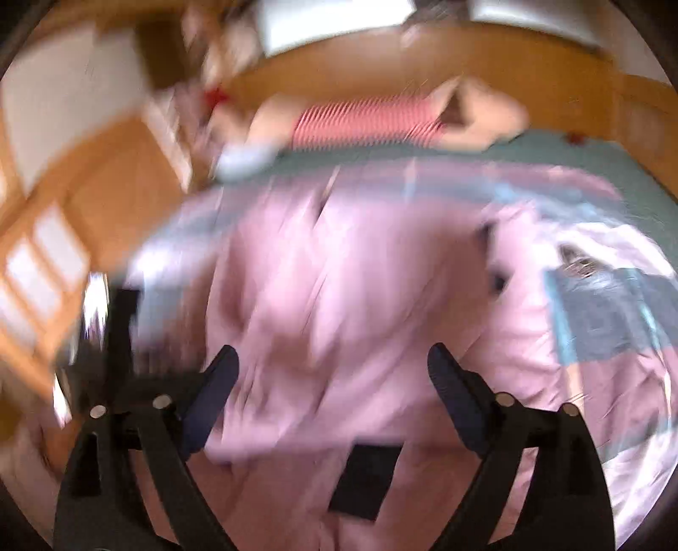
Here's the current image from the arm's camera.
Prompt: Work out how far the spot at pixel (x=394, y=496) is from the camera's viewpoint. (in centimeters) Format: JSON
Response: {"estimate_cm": 15.0}

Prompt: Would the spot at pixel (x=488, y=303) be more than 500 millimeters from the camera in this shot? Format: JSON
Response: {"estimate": false}

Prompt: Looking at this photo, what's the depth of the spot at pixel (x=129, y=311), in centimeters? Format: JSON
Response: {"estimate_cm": 17.2}

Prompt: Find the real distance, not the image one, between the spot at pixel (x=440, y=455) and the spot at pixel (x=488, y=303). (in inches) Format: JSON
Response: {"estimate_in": 6.7}

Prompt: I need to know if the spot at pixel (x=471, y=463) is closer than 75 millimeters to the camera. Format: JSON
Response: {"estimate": false}

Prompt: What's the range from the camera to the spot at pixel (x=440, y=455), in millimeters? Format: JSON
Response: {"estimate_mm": 168}

